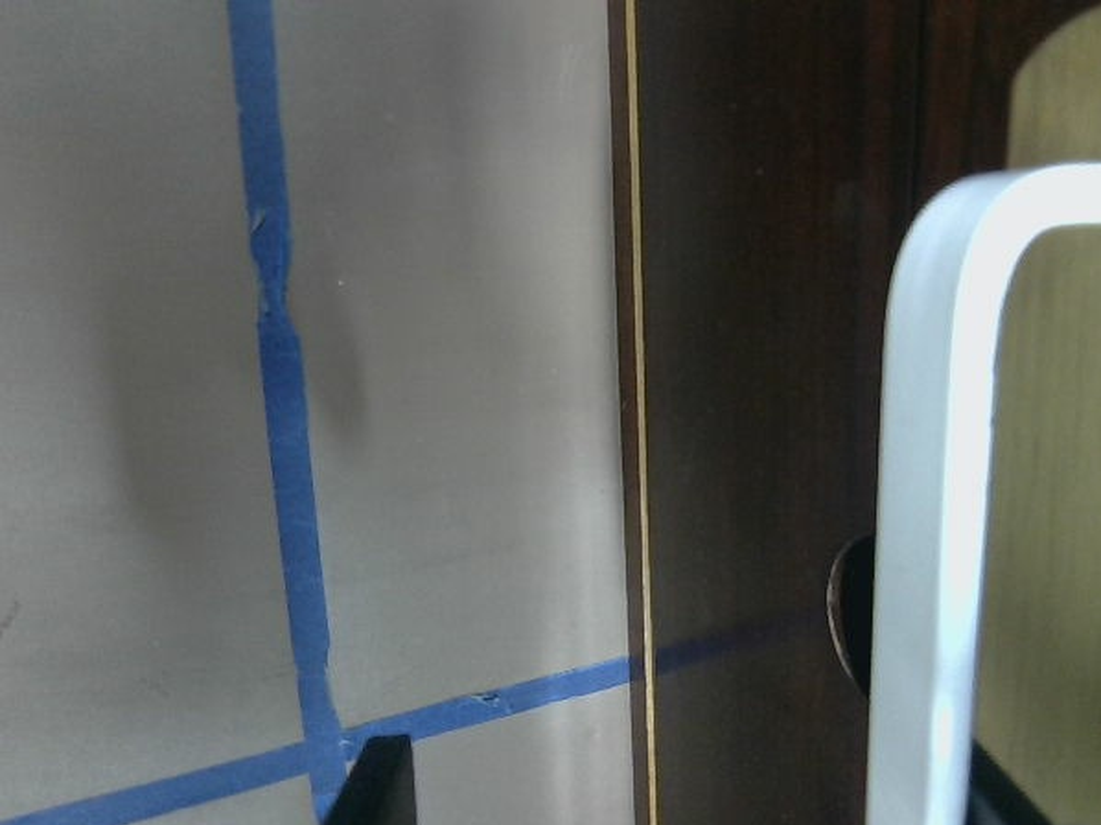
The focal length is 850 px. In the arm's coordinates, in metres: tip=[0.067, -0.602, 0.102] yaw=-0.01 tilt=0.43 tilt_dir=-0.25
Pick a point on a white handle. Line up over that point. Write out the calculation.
White handle: pixel (967, 240)
Where the gripper would land: (490, 572)
Error right in the picture ≈ 0.019 m
Error up in the picture ≈ 0.092 m
Picture right, in the arm's axes = (cos(yaw), sin(yaw)) = (cos(-0.01), sin(-0.01)) = (1.000, -0.010)
Picture up, in the arm's axes = (-sin(yaw), cos(yaw)) = (0.010, 1.000)
Move = error right × picture right + error up × picture up = 0.019 × (1.000, -0.010) + 0.092 × (0.010, 1.000) = (0.020, 0.092) m
Target = tip + move = (0.067, -0.602) + (0.020, 0.092) = (0.087, -0.510) m
Distance to move = √(0.020² + 0.092²) = 0.094 m
Lined up before the move (within 0.02 m)? 0.094 ≥ 0.02, so no
